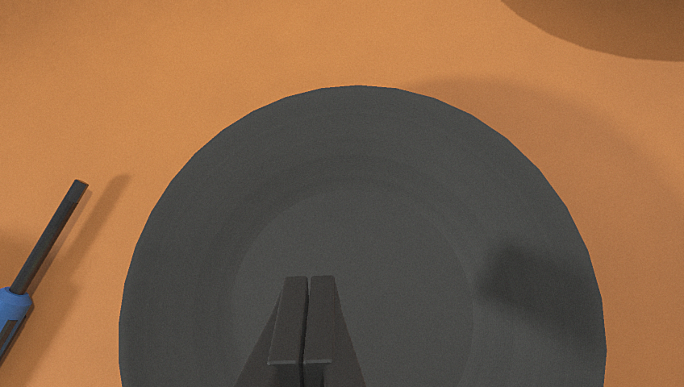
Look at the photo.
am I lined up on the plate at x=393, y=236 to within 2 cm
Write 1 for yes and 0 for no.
0

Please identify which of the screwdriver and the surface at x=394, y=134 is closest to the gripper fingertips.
The surface at x=394, y=134.

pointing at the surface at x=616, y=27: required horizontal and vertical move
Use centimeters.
11.9 cm right, 8.0 cm up.

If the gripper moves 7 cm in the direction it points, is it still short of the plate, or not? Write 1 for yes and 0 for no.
0

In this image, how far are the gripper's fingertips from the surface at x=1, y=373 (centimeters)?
17.1 cm.

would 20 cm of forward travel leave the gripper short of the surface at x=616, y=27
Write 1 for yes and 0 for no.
0

